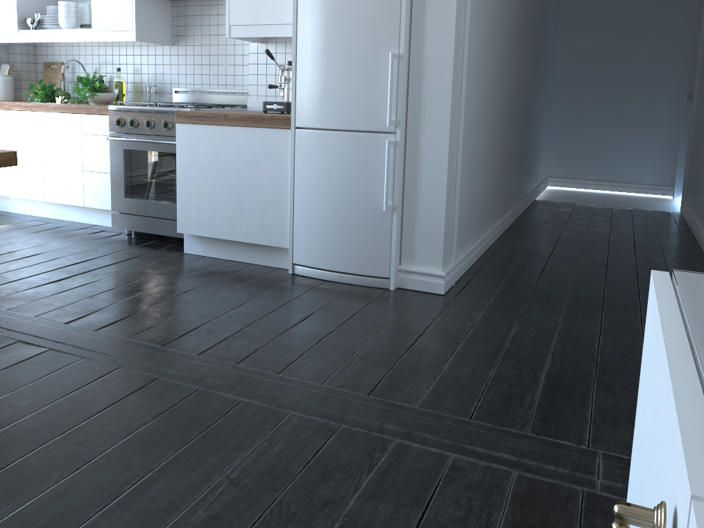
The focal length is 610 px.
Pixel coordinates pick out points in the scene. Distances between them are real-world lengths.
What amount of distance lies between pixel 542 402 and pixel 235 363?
1084mm

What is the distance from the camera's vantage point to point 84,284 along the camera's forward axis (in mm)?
3156

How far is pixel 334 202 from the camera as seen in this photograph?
3213mm

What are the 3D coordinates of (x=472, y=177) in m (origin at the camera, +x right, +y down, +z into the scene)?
(0.71, -0.51, 3.58)

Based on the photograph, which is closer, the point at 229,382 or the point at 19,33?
the point at 229,382

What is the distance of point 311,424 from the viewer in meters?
1.92

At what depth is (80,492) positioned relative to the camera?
1.58m

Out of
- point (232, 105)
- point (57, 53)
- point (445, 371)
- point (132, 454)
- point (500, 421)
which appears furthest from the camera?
point (57, 53)

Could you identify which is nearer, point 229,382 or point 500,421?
point 500,421

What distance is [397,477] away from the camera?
1.68 meters

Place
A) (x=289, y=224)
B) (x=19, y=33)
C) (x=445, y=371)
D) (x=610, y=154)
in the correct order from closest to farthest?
1. (x=445, y=371)
2. (x=289, y=224)
3. (x=19, y=33)
4. (x=610, y=154)

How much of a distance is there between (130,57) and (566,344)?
3.83 meters

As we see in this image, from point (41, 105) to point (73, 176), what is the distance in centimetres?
59

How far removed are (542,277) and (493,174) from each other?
0.94 m

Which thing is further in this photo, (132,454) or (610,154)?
(610,154)

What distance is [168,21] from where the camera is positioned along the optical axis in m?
4.35

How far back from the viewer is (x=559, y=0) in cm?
671

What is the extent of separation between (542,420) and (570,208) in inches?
170

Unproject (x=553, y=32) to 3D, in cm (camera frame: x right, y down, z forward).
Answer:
(222, -254, 648)

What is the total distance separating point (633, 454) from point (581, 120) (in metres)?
6.85

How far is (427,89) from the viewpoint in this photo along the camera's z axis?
2.97m

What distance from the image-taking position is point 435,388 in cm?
217

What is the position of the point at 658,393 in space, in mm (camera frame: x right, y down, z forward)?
(326, 136, 671)
